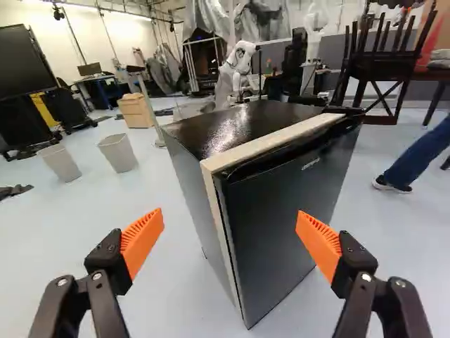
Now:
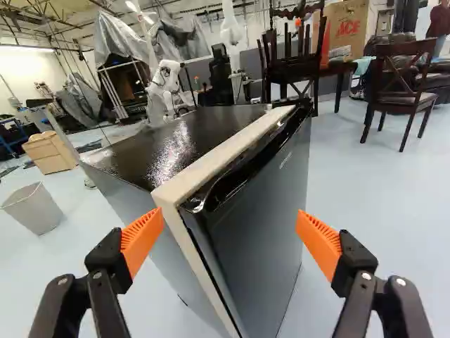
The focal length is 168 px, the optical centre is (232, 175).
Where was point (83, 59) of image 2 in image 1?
[173, 30]
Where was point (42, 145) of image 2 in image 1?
[131, 104]
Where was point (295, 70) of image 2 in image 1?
[383, 66]
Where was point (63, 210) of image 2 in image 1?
[137, 159]
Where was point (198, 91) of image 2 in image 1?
[267, 76]
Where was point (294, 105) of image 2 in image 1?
[343, 115]
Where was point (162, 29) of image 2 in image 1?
[247, 6]
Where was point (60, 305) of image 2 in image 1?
on the gripper
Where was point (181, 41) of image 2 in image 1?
[263, 20]
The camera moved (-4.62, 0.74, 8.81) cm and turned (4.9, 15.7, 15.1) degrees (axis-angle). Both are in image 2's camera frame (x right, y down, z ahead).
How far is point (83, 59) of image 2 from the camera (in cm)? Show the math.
Same point in image 1: (173, 30)
Lens distortion: too large to triangulate
Depth: about 625.1 cm
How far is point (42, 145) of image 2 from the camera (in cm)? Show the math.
Same point in image 1: (131, 104)
Lens distortion: too large to triangulate
Depth: about 242.2 cm
